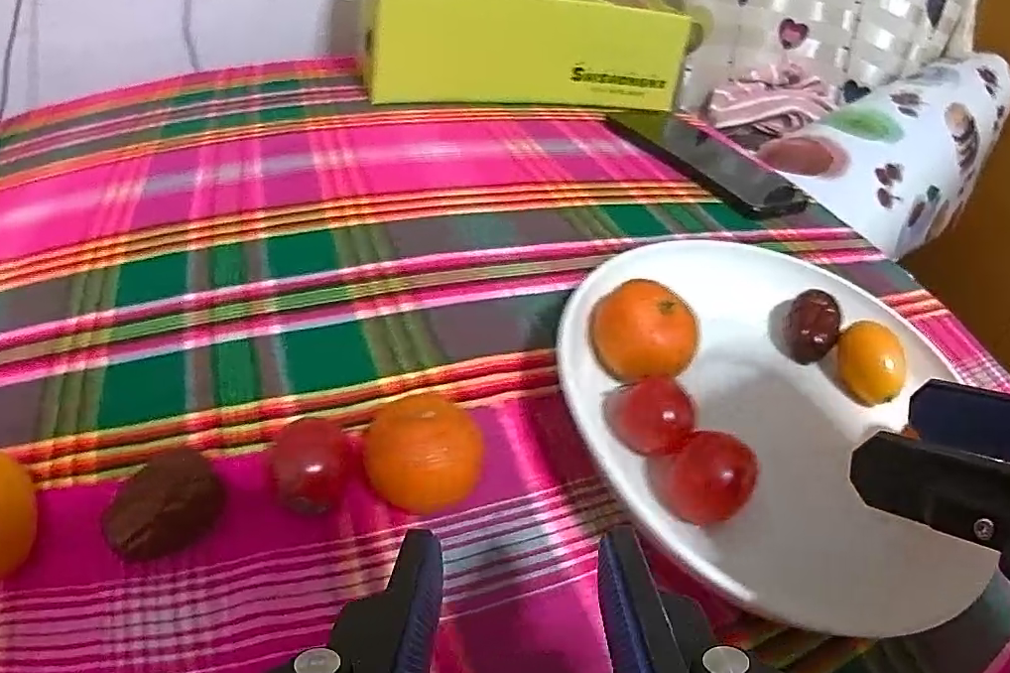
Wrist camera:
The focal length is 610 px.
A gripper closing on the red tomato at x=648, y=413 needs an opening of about 28 mm.
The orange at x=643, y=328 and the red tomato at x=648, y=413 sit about 34 mm from each other.
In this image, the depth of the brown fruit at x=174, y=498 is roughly 151 mm.
